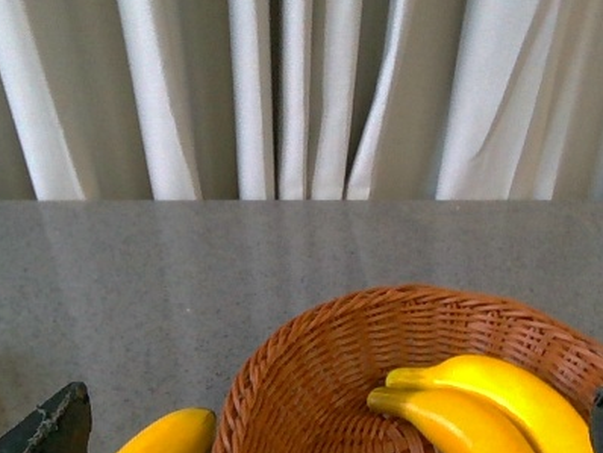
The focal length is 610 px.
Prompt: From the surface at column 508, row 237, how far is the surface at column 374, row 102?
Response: 0.189m

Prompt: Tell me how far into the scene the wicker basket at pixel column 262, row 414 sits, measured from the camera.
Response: 0.329m

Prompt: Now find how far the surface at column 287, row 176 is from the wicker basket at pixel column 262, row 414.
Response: 0.368m

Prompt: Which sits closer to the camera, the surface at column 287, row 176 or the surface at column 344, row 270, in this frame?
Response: the surface at column 344, row 270

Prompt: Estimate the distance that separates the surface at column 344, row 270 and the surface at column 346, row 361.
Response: 0.168m

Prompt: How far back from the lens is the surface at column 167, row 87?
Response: 0.608m

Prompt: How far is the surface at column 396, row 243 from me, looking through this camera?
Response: 0.596m

